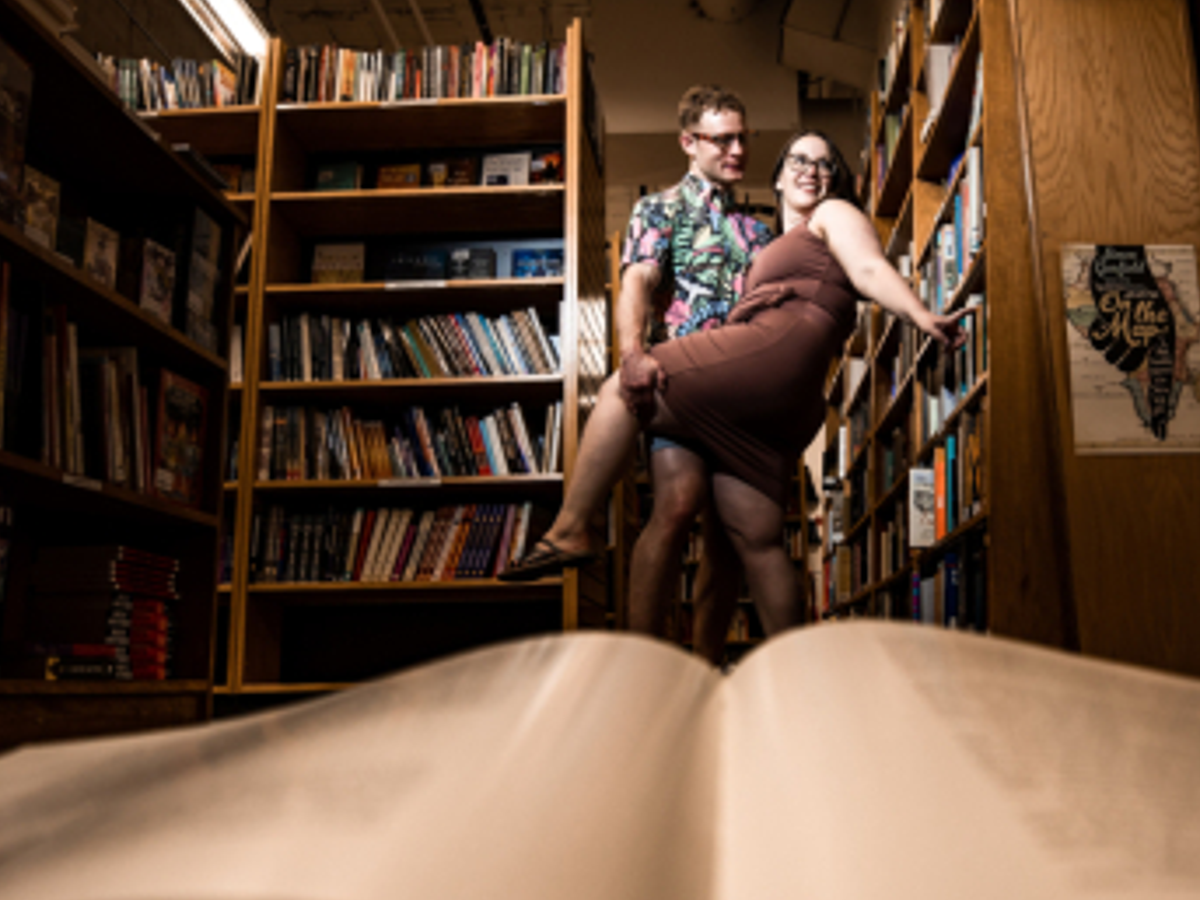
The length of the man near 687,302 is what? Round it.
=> 5 ft.
